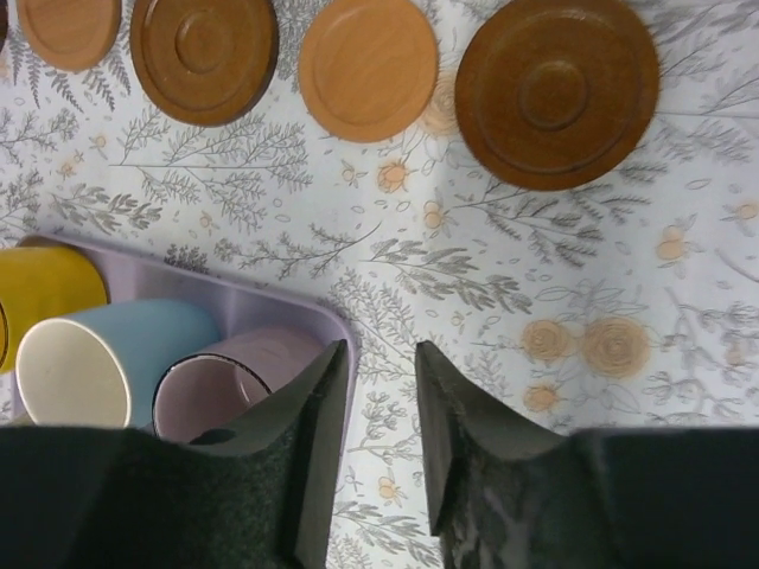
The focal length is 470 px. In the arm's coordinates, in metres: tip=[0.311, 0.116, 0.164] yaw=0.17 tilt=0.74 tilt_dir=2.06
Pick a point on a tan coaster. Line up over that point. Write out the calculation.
Tan coaster: pixel (368, 74)
Where the gripper would land: (453, 276)
Offset right in the image ≈ -0.053 m
Offset up in the image ≈ 0.126 m
Image right, in the arm's axes = (cos(yaw), sin(yaw)) = (cos(0.17), sin(0.17)) = (0.986, 0.169)
Image up, in the arm's axes = (-sin(yaw), cos(yaw)) = (-0.169, 0.986)
Move = offset right * image right + offset up * image up = -0.053 * (0.986, 0.169) + 0.126 * (-0.169, 0.986) = (-0.074, 0.115) m
New position = tip + move = (0.311, 0.116) + (-0.074, 0.115) = (0.237, 0.231) m
Length of the move = sqrt((-0.074)^2 + 0.115^2) = 0.137 m
Already lined up (within 0.02 m)? 0.137 >= 0.02, so no
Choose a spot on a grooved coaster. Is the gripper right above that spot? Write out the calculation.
Grooved coaster: pixel (557, 82)
Where the gripper would land: (453, 276)
Offset right in the image ≈ 0.058 m
Offset up in the image ≈ 0.114 m
Image right, in the arm's axes = (cos(yaw), sin(yaw)) = (cos(0.17), sin(0.17)) = (0.986, 0.169)
Image up, in the arm's axes = (-sin(yaw), cos(yaw)) = (-0.169, 0.986)
Move = offset right * image right + offset up * image up = 0.058 * (0.986, 0.169) + 0.114 * (-0.169, 0.986) = (0.038, 0.122) m
New position = tip + move = (0.311, 0.116) + (0.038, 0.122) = (0.349, 0.238) m
Length of the move = sqrt(0.038^2 + 0.122^2) = 0.128 m
Lined up (within 0.02 m)? 0.128 >= 0.02, so no
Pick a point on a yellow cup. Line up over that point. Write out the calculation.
Yellow cup: pixel (45, 281)
Where the gripper would land: (453, 276)
Offset right in the image ≈ -0.279 m
Offset up in the image ≈ -0.005 m
Image right, in the arm's axes = (cos(yaw), sin(yaw)) = (cos(0.17), sin(0.17)) = (0.986, 0.169)
Image up, in the arm's axes = (-sin(yaw), cos(yaw)) = (-0.169, 0.986)
Move = offset right * image right + offset up * image up = -0.279 * (0.986, 0.169) + (-0.005) * (-0.169, 0.986) = (-0.274, -0.052) m
New position = tip + move = (0.311, 0.116) + (-0.274, -0.052) = (0.037, 0.064) m
Length of the move = sqrt((-0.274)^2 + (-0.052)^2) = 0.279 m
Already lined up (within 0.02 m)? 0.279 >= 0.02, so no
